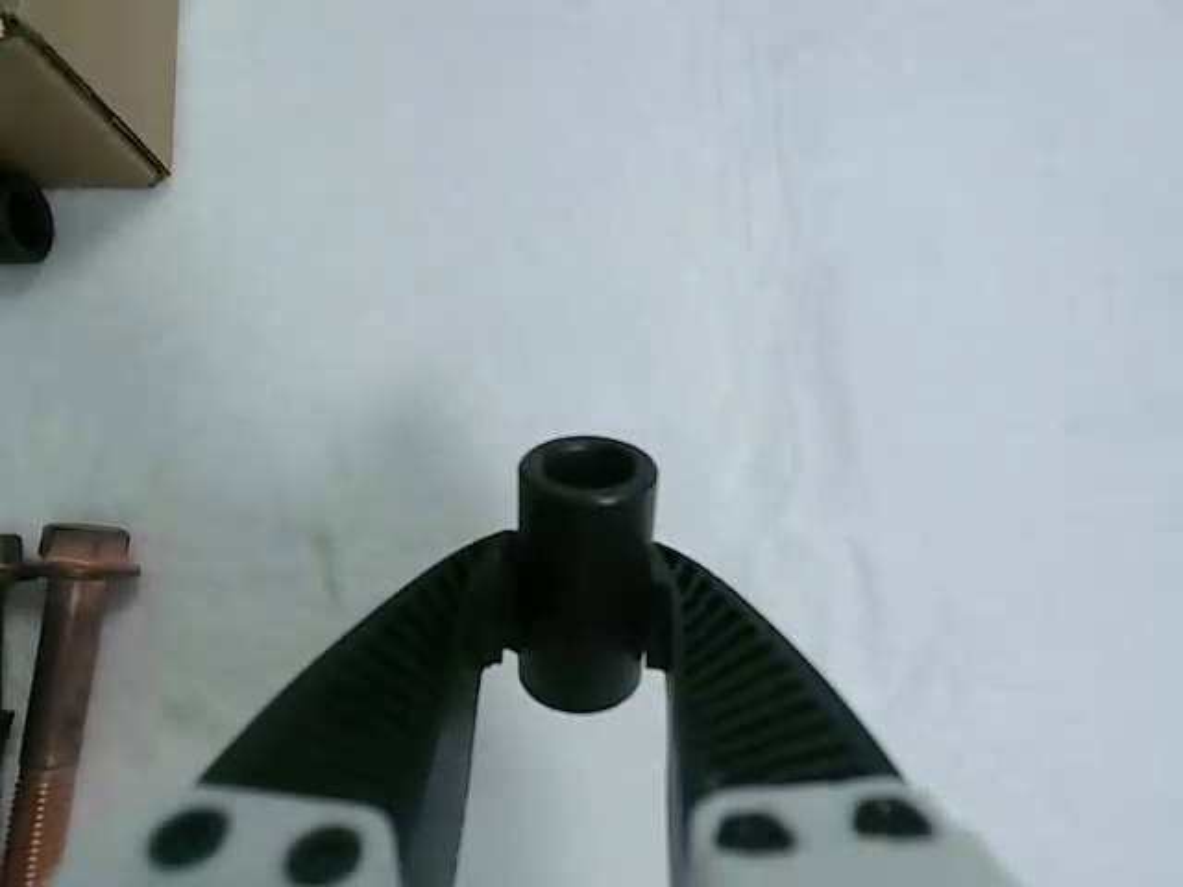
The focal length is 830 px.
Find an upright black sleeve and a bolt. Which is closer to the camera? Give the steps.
Upright black sleeve: pixel (586, 536), depth ≈ 11.7 cm
Bolt: pixel (65, 686), depth ≈ 16.1 cm
Depths: 11.7 < 16.1
Answer: upright black sleeve
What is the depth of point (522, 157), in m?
0.186
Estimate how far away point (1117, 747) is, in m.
0.168
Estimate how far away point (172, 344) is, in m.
0.176
